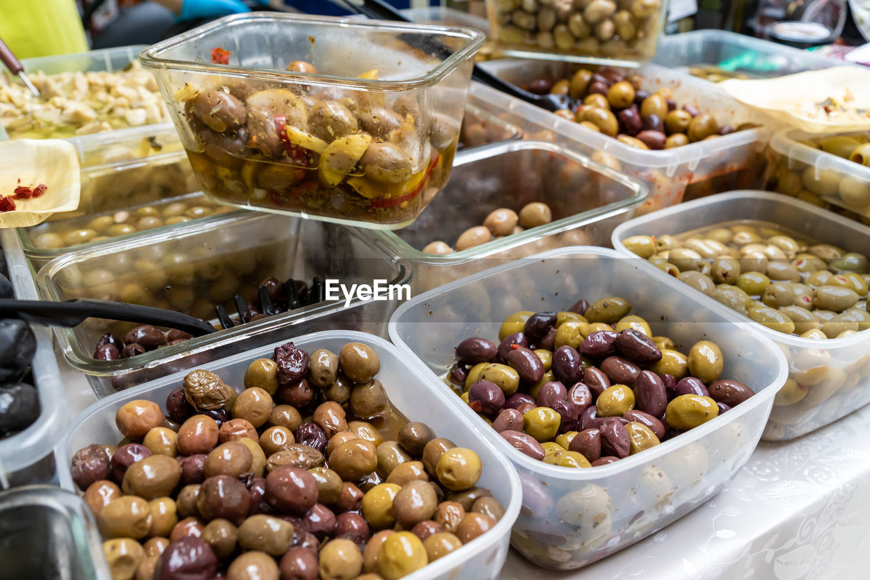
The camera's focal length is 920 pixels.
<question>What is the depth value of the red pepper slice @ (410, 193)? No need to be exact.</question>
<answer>The camera is 584 mm from the red pepper slice @ (410, 193).</answer>
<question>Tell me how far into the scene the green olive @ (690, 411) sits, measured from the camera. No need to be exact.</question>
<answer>539 mm.</answer>
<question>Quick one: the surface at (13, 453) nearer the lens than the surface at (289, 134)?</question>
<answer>yep</answer>
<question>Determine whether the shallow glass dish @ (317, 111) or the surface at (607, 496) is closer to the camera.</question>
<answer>Pretty sure it's the surface at (607, 496).</answer>
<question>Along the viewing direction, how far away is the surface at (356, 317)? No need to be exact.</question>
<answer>Approximately 601 mm.</answer>
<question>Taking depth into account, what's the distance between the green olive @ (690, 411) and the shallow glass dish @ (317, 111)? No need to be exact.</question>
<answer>roughly 284 mm</answer>
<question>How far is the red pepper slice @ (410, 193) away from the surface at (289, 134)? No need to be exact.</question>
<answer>Estimated: 84 mm.</answer>
